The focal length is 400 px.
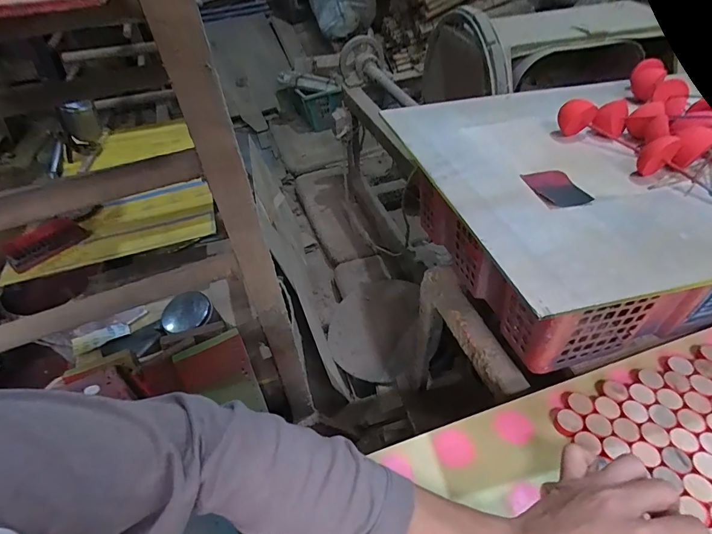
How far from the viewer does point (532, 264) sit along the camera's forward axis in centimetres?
29.2

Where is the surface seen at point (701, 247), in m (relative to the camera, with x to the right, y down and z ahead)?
(0.256, -0.014, 0.297)

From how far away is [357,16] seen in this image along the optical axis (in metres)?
2.401

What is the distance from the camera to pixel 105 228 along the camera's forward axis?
0.850 meters

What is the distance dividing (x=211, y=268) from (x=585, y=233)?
41.5 centimetres

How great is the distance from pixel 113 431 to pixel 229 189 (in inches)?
10.48

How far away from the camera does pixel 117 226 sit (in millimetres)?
850

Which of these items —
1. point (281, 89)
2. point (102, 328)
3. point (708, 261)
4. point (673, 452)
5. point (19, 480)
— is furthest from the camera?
point (281, 89)

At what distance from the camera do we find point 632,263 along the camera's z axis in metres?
0.286

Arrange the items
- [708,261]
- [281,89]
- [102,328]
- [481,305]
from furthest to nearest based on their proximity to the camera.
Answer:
[281,89] > [102,328] > [481,305] > [708,261]

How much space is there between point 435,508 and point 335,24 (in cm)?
273.1

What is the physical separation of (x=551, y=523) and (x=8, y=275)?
3.096 feet

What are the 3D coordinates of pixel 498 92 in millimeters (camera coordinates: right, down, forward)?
(210, -257, 589)

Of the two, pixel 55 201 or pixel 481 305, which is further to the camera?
pixel 481 305

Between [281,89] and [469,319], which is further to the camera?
[281,89]

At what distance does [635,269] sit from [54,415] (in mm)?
388

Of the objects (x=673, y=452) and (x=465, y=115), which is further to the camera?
(x=465, y=115)

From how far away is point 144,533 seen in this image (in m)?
0.267

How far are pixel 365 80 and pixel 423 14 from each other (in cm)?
105.1

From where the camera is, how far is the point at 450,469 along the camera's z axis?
360mm

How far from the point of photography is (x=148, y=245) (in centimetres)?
78.8

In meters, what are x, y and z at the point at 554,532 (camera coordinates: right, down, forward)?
(0.135, 0.181, 0.273)

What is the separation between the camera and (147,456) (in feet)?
0.837
